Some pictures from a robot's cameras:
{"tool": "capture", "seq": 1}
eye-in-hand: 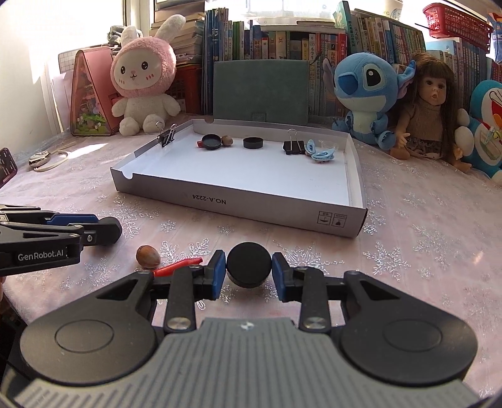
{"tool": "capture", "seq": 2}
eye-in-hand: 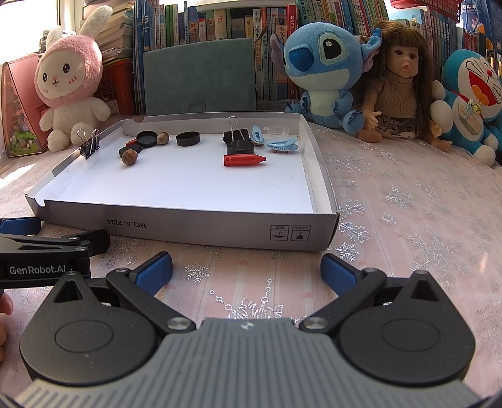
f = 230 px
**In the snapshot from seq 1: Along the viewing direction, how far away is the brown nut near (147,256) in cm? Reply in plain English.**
Close to 17.8 centimetres.

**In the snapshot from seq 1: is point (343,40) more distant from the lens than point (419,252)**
Yes.

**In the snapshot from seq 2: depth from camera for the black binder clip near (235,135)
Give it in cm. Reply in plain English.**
29.4 centimetres.

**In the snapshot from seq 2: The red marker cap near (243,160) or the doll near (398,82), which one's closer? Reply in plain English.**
The red marker cap is the nearer one.

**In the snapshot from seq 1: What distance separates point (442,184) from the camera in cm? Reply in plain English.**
Estimated at 29.4 centimetres.

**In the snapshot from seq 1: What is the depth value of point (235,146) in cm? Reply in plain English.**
The camera is 39.4 centimetres from point (235,146).

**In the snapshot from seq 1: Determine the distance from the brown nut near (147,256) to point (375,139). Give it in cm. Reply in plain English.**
Close to 43.4 centimetres.

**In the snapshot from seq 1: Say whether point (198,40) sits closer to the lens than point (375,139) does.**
No.

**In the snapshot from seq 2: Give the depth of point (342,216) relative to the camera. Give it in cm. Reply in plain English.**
The depth is 19.5 centimetres.

